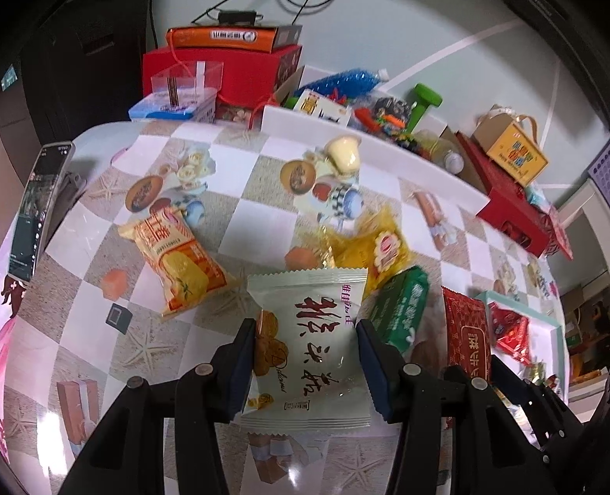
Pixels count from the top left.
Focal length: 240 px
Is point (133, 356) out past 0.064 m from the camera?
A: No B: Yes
B: Yes
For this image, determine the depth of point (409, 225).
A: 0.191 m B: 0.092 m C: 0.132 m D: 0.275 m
D: 0.275 m
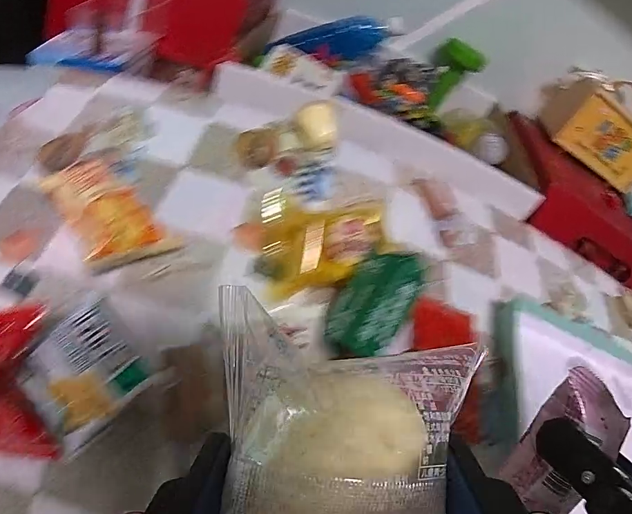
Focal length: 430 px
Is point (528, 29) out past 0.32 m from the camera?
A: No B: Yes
B: Yes
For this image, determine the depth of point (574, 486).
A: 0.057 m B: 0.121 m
B: 0.121 m
